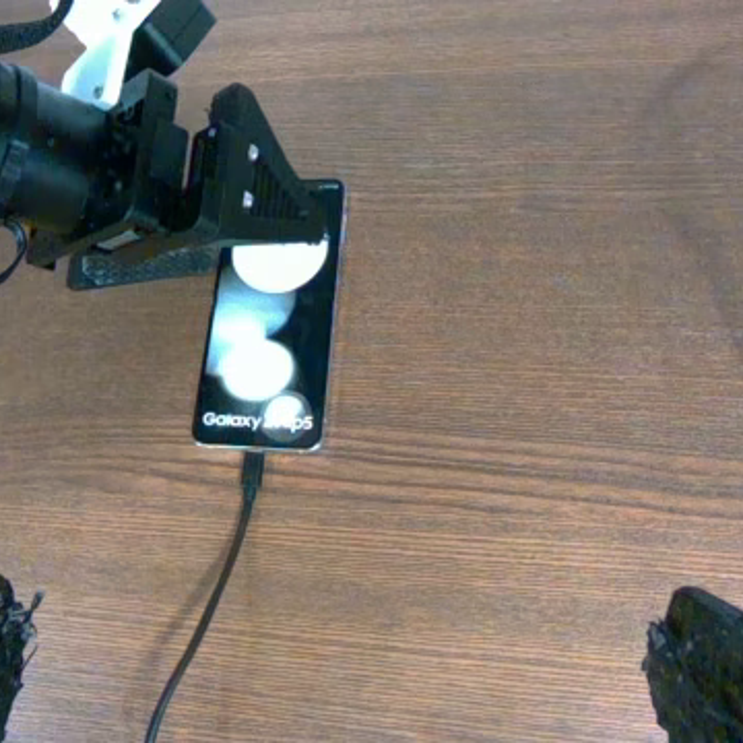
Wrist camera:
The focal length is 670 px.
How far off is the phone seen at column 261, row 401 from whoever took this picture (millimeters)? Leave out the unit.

357

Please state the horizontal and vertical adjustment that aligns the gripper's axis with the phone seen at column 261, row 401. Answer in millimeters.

46 left, 93 down

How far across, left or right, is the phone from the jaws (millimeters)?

46 left

